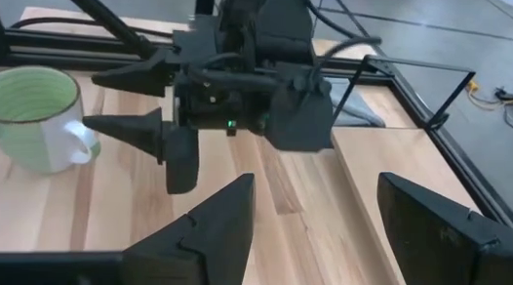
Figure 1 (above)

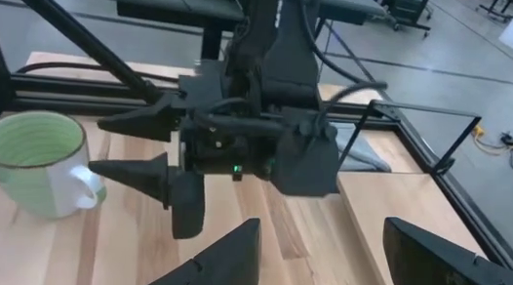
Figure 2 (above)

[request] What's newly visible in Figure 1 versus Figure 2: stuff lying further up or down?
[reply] down
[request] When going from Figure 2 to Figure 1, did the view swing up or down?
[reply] down
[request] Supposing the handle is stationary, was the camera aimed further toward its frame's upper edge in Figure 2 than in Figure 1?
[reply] yes
